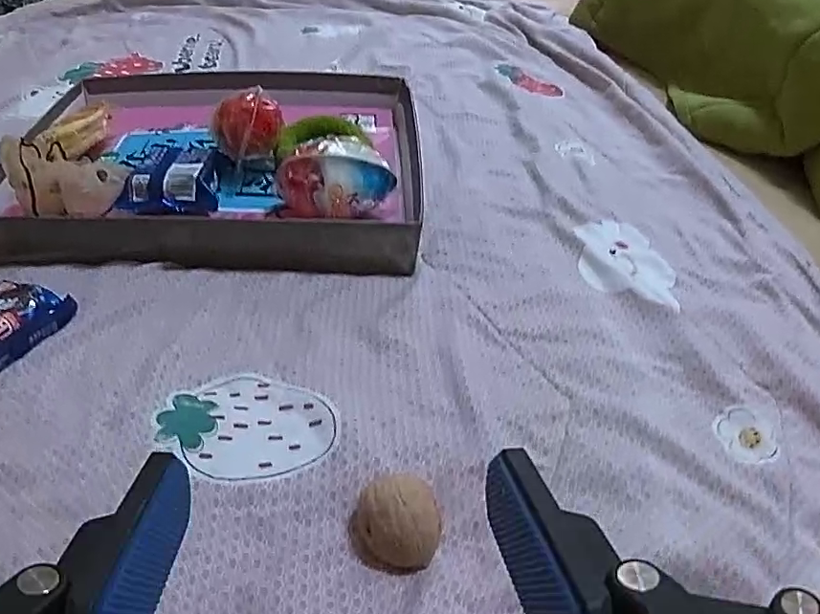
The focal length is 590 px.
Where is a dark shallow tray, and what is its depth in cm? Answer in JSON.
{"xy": [195, 245], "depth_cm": 33.2}
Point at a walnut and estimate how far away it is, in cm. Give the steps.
Position in the image: (396, 522)
Edges: (354, 508), (443, 537)
Size in the image = sqrt((443 - 354)^2 + (537 - 508)^2) = 94 px
Real size ≈ 3.3 cm
Distance = focal length * real size / size in the image = 590 * 3.3 / 94 = 20.7 cm
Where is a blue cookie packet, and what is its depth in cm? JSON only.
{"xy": [4, 323], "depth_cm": 26.1}
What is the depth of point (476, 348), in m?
0.284
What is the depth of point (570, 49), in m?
0.618
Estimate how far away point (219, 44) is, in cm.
63.3
